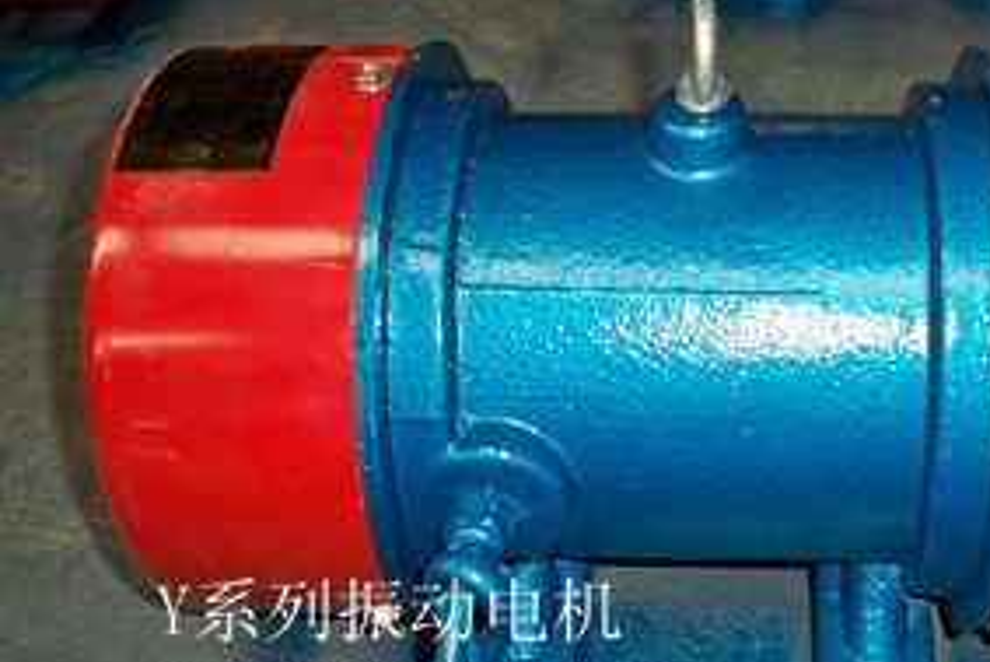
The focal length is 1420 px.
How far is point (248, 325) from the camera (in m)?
0.506
